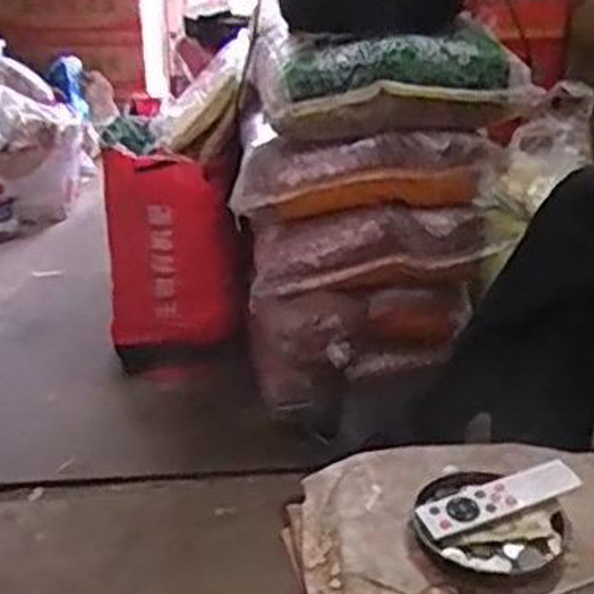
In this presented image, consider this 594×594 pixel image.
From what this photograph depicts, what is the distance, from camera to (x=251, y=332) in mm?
1697

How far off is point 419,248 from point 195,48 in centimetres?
108.9

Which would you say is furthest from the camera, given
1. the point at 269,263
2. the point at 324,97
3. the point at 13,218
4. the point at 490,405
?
the point at 13,218

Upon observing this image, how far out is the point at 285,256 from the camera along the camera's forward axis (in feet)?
5.173

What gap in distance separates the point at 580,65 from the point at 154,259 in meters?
1.066

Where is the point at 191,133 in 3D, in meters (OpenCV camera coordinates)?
(-0.216, -0.334, 1.823)

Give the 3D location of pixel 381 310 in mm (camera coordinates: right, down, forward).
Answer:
(153, 25, 1617)

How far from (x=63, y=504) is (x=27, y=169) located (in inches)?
58.07

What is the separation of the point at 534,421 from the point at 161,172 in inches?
35.54

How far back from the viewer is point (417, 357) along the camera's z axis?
167.6 centimetres

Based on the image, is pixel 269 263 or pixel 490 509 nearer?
pixel 490 509

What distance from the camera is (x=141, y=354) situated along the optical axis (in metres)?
1.956

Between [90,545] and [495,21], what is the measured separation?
146.0 cm

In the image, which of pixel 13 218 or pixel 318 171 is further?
pixel 13 218

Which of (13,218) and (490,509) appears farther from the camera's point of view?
(13,218)

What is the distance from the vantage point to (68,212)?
2813 mm

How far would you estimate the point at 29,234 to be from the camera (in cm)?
274.3

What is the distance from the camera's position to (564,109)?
80.51 inches

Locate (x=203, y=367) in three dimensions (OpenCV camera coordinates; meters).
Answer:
(-0.202, 0.151, 1.881)

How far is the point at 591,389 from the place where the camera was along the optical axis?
1.212m

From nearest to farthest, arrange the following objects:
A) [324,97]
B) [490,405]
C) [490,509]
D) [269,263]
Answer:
[490,509] < [490,405] < [324,97] < [269,263]

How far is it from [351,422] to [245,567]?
0.291 metres

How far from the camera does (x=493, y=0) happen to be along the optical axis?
80.46 inches
